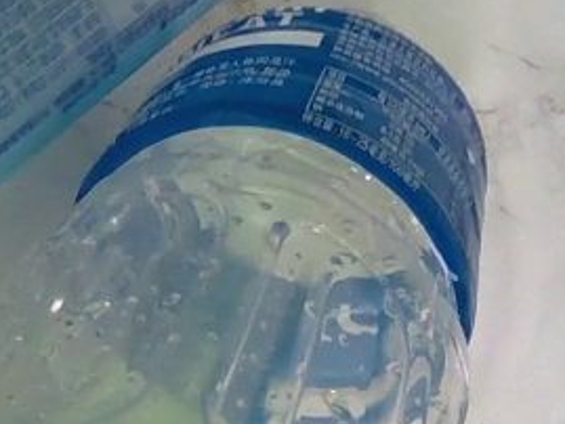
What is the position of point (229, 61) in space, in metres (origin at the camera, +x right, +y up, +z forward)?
(-0.009, 0.023, 0.130)

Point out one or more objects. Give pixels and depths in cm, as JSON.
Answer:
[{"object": "dark blue label", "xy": [366, 114], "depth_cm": 12.3}]

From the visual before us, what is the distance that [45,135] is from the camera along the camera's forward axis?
4.36 inches

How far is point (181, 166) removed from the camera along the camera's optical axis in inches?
4.35

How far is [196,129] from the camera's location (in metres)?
0.12

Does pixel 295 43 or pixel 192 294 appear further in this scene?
pixel 295 43

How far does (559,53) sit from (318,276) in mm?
206

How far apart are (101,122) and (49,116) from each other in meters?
0.06

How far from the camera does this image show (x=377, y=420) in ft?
0.30

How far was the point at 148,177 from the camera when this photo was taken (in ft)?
0.36

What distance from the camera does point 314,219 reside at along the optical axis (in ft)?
0.35

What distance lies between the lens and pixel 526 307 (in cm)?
27.9

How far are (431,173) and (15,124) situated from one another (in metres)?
0.06

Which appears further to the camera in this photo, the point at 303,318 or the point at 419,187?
the point at 419,187

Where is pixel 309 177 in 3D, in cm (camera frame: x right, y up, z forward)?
(0.3, 0.4, 11.0)

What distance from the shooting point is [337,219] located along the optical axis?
0.11 m

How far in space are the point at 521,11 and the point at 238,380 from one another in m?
0.21
